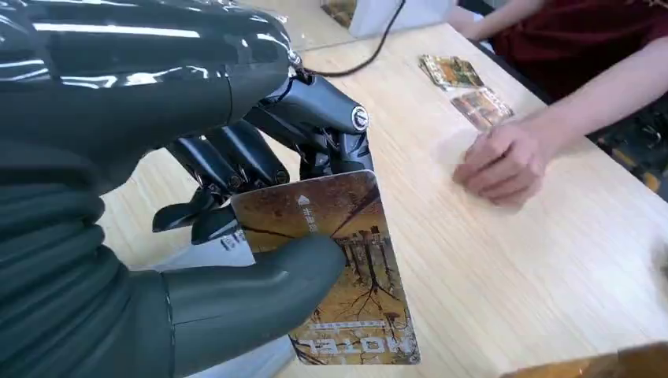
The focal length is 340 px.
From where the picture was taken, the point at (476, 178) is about 28 cm away.
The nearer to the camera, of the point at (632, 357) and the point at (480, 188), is the point at (632, 357).
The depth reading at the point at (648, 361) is 14 cm.
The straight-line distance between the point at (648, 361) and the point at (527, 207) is 17 cm.
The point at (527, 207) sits 30 cm from the camera.
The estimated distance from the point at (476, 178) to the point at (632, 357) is 16 cm.
